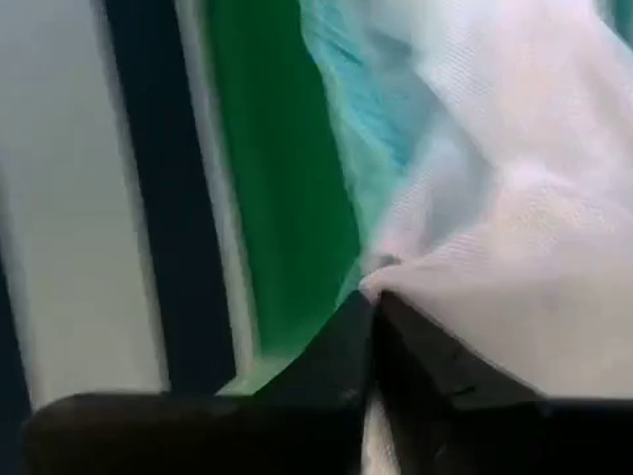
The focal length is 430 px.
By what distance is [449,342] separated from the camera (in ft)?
0.251

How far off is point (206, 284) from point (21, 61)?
14.1cm

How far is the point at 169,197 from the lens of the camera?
9.46 inches

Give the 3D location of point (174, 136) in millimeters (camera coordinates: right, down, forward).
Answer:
(-82, -58, 249)

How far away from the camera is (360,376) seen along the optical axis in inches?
2.55

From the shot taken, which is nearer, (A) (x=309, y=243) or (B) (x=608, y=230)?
(B) (x=608, y=230)

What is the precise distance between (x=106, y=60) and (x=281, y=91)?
0.313ft

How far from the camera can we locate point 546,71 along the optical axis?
123 millimetres

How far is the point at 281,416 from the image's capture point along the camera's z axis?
35 millimetres

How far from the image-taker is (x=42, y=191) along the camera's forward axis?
0.579 feet

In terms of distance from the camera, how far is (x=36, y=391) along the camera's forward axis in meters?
0.172

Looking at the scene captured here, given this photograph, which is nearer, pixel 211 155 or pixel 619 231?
pixel 619 231

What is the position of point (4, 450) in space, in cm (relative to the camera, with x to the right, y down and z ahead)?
(-11.7, 8.0, 16.2)

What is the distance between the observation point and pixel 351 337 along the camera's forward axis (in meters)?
0.079

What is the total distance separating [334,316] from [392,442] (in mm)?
32

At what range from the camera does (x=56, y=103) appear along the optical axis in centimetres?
18.5

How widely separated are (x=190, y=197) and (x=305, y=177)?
0.069 m

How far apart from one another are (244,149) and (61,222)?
141mm

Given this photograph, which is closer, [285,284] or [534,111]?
[534,111]

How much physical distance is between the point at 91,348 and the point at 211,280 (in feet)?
0.277

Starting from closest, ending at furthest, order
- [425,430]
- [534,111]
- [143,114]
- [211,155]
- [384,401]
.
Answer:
[425,430]
[384,401]
[534,111]
[143,114]
[211,155]

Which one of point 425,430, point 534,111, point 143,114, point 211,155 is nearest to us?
point 425,430

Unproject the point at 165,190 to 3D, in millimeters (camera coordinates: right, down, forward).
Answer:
(-83, -26, 238)
